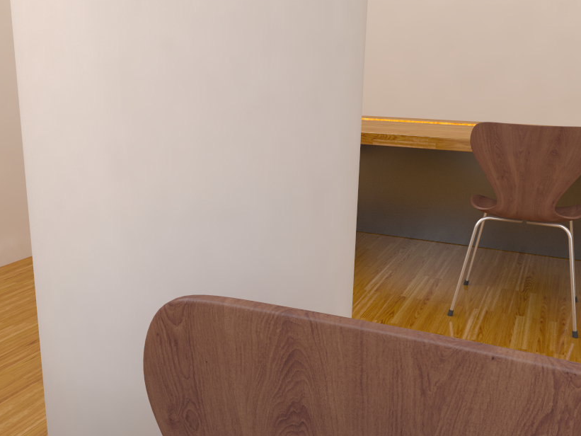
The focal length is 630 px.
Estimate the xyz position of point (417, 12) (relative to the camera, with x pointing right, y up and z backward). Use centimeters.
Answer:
(95, 154, -473)

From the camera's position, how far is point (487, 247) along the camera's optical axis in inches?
122

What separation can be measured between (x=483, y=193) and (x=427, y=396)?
109 inches

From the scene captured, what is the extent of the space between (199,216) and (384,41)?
14.8 feet

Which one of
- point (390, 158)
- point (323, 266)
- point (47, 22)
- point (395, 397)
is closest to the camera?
point (395, 397)

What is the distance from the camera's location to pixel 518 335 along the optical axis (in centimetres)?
210

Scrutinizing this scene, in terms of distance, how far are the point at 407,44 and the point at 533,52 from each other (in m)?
0.91

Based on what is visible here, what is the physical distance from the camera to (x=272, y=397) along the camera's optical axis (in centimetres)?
47

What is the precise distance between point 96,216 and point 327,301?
0.28 metres

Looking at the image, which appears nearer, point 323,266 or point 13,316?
point 323,266

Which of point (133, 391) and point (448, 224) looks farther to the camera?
point (448, 224)

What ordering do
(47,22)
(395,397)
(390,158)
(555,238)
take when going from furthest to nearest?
(390,158), (555,238), (47,22), (395,397)

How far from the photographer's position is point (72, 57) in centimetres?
62

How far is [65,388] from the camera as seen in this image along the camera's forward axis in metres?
0.74

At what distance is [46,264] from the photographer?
0.71m

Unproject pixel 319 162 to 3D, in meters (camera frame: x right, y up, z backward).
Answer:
(0.03, 0.06, -0.69)

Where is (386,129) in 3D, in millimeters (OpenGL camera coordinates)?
(395, 364, -2588)

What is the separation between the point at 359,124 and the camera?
0.77 m

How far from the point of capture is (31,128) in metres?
0.69

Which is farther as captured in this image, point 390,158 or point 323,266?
point 390,158

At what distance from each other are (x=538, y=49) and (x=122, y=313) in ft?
14.6

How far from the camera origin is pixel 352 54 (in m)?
0.71

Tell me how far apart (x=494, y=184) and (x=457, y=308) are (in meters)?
0.49
